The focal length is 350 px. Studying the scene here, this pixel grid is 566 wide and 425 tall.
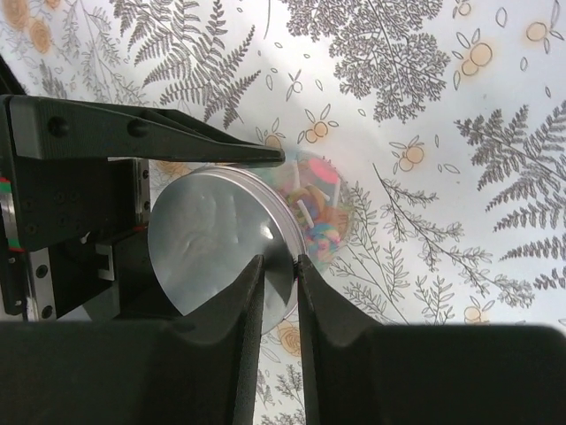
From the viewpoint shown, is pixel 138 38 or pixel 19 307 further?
pixel 138 38

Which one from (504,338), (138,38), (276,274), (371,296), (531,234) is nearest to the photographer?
(504,338)

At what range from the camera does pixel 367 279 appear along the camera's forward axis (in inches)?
9.41

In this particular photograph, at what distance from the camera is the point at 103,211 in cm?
17.5

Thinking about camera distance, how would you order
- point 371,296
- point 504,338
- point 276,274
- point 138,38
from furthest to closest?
point 138,38 > point 371,296 > point 276,274 > point 504,338

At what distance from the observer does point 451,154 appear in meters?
0.20

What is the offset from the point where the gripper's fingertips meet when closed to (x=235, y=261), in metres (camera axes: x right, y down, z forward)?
(-0.020, 0.001, 0.007)

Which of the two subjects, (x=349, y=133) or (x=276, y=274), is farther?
(x=349, y=133)

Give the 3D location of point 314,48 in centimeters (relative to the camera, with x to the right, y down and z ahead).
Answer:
(1.9, -10.4, 21.4)

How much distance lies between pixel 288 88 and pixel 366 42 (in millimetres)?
55

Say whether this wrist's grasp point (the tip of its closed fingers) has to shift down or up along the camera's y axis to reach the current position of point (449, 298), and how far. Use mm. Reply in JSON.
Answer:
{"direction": "down", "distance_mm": 33}

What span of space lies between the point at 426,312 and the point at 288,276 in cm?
12.7

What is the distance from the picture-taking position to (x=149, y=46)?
268 millimetres

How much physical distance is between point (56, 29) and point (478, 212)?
372 millimetres

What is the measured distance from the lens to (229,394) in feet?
0.20

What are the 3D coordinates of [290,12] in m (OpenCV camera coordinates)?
(0.005, -0.127, 0.215)

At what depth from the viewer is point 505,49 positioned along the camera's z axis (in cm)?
17.3

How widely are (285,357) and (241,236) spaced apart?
6.94 inches

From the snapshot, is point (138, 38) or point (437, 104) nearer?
point (437, 104)

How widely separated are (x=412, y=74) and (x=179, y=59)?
0.554 ft

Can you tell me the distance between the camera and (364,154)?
21.8 cm

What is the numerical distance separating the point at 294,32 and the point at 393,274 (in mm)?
168

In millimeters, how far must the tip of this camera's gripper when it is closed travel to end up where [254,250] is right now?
12

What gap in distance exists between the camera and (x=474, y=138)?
7.46 inches

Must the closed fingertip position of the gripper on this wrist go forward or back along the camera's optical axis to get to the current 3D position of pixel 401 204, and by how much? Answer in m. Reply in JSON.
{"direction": "forward", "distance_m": 0.067}

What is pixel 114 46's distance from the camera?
0.930ft

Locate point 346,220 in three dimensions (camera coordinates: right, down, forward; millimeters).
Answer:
(42, 2, 235)
